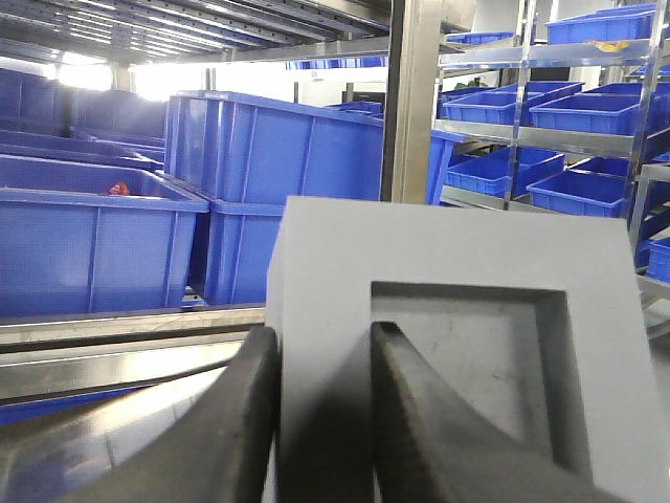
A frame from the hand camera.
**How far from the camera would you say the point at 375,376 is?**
The point at 375,376 sits about 10.5 cm away.

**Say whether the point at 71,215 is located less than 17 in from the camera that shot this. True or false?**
false

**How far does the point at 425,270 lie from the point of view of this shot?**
11.5 cm or so.

